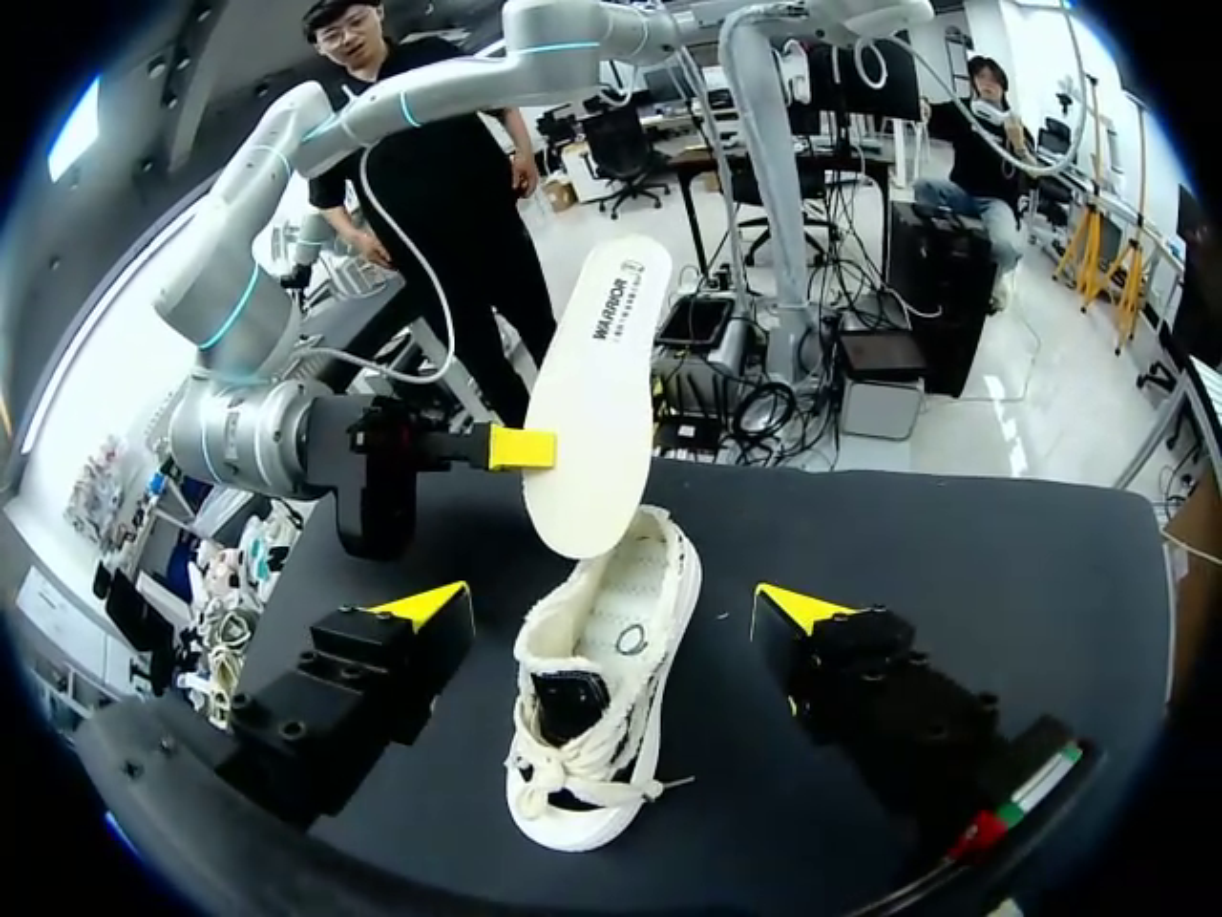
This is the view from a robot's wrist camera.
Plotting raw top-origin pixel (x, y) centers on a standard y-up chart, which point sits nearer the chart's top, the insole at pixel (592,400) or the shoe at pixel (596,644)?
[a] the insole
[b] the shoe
b
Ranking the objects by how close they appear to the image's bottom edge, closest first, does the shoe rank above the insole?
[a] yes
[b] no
a
